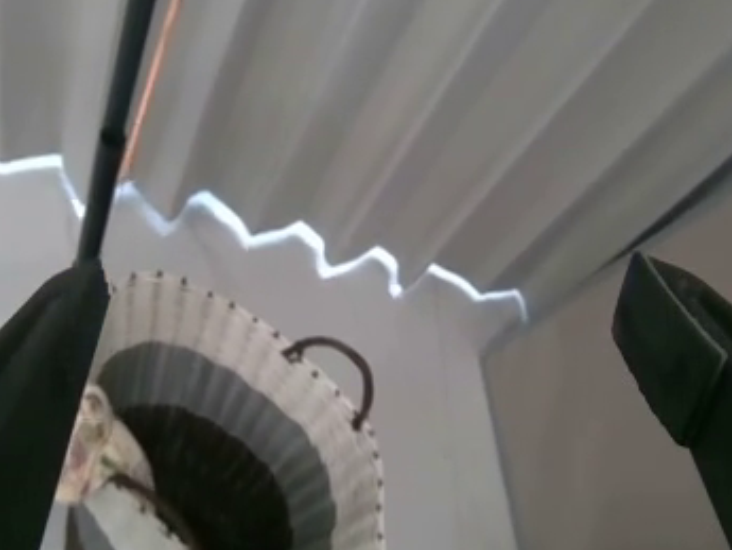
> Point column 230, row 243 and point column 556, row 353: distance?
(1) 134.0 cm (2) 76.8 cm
2
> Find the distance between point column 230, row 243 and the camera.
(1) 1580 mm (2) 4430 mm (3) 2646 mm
1
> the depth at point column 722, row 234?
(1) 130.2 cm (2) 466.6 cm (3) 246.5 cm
1
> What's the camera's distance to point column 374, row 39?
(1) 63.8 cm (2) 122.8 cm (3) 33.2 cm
2
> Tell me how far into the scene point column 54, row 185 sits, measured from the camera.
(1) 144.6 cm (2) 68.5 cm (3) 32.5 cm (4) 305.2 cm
1
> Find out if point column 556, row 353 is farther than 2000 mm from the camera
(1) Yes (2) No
2
